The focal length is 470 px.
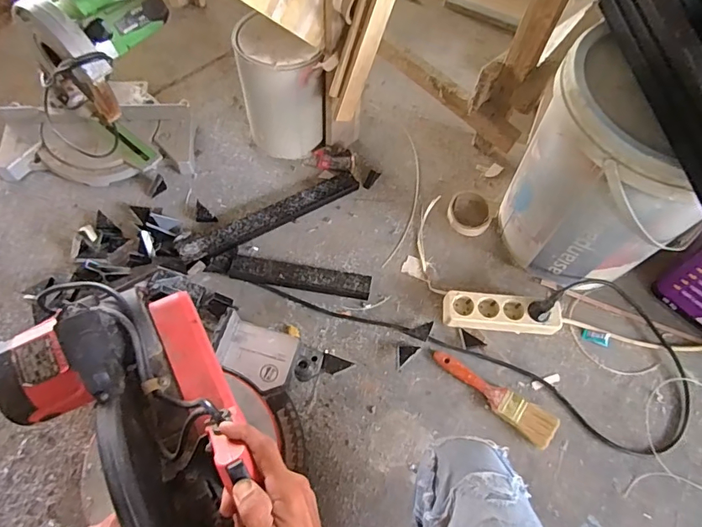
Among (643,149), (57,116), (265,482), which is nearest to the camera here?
(265,482)

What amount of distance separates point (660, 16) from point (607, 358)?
53.6 centimetres

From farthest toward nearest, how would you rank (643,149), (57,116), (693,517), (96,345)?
(57,116), (693,517), (643,149), (96,345)

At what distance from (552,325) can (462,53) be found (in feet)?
2.323

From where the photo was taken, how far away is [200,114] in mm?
1025

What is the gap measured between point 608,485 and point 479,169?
61.9 cm

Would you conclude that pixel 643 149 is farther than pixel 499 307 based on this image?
No

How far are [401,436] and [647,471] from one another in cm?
38.8

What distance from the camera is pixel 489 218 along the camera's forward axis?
3.069ft

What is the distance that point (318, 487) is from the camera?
71.2 centimetres

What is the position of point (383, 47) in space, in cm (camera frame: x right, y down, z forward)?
(6.8, -45.8, 100.1)

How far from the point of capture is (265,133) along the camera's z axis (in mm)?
945

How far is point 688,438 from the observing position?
0.766m

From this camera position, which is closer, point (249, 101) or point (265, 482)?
point (265, 482)

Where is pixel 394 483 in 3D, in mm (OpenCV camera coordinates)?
(66, 337, 723)

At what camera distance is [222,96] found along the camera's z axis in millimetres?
1056

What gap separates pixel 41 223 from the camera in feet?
2.928

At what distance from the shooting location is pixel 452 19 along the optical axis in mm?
1199

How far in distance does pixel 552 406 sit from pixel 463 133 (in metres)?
0.587

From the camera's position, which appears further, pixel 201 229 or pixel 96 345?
pixel 201 229

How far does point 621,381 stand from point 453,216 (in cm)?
41.3

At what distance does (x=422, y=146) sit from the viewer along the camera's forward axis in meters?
1.021

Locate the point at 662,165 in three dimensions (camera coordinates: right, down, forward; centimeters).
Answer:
(37.4, -11.8, 56.8)
